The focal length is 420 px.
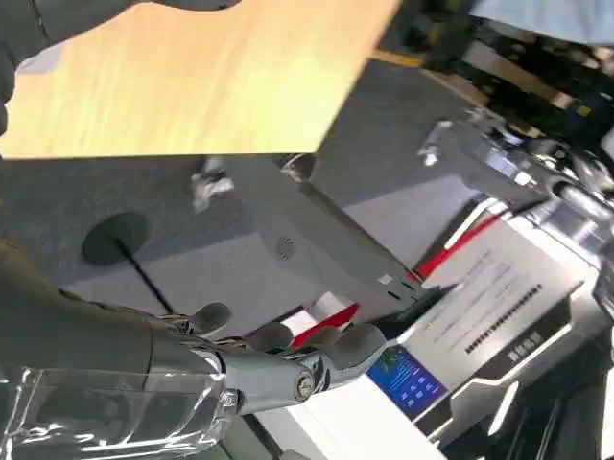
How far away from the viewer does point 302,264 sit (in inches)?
62.07

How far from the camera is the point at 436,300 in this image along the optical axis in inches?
55.54

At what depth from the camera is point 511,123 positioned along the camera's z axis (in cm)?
209.1

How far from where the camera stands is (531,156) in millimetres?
2033

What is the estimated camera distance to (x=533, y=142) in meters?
2.001

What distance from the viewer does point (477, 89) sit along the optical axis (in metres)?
2.205

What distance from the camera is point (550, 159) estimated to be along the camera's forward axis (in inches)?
78.06
